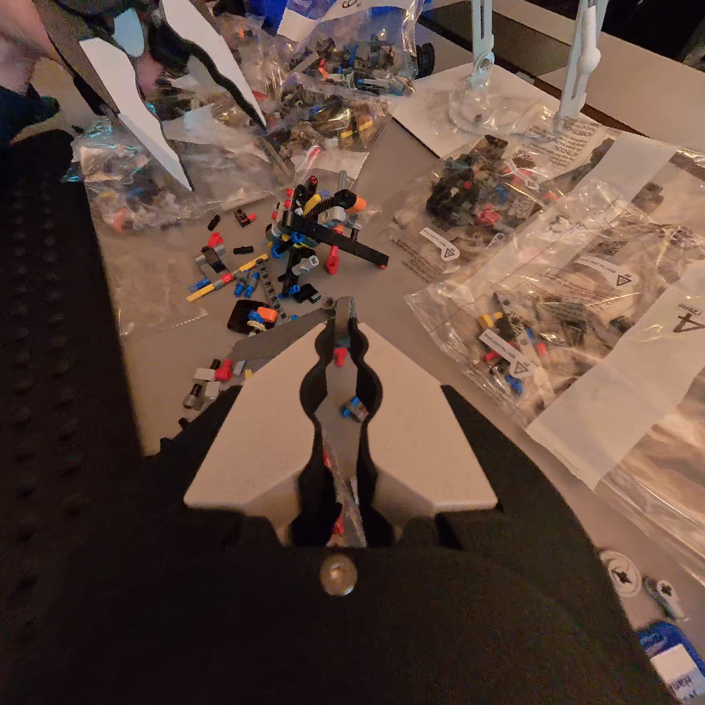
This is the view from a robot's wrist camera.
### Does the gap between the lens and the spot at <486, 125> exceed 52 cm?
No

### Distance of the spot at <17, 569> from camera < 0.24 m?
Yes

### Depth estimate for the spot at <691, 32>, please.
131.9 cm

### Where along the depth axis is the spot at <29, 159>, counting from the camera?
30.7 cm

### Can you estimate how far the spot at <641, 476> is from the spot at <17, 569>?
30.7 cm

